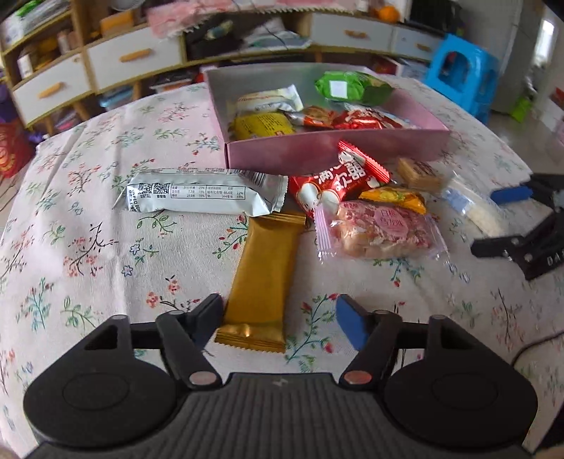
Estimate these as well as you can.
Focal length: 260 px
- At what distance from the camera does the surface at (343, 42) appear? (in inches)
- I'd estimate 36.9 in.
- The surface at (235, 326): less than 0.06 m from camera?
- no
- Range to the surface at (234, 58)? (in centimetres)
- The surface at (234, 58) sits about 87.3 cm away.
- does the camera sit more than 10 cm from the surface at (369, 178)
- yes
